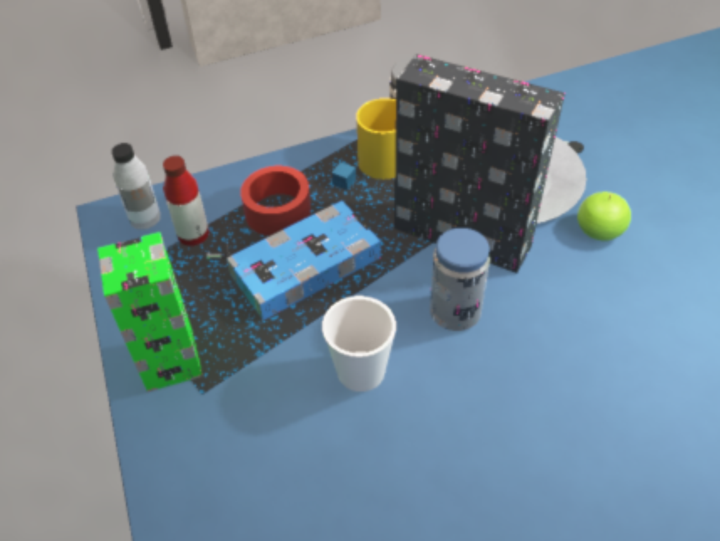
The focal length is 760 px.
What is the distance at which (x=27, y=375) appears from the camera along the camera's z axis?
2078 mm

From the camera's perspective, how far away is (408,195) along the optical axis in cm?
104.9

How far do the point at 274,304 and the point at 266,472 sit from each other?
0.23 meters

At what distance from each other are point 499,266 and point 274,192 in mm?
355

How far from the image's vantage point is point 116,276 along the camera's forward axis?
809mm

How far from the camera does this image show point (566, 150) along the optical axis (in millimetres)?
1190

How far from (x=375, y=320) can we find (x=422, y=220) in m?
0.20

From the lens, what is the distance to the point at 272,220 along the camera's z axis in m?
1.09

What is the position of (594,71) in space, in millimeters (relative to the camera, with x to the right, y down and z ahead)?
(402, -342, 1340)

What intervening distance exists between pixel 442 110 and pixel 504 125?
7.6cm

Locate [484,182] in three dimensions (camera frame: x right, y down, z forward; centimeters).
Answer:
(15.4, -11.0, 96.5)

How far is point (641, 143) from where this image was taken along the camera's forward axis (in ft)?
4.00

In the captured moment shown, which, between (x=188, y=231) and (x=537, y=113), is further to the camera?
(x=188, y=231)

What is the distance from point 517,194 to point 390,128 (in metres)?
0.32

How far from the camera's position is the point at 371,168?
3.845ft

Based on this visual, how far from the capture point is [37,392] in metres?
2.04

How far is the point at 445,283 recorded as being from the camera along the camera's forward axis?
0.93m

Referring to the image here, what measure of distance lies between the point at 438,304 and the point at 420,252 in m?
0.14

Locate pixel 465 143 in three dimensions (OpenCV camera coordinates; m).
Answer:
(0.127, -0.154, 0.933)
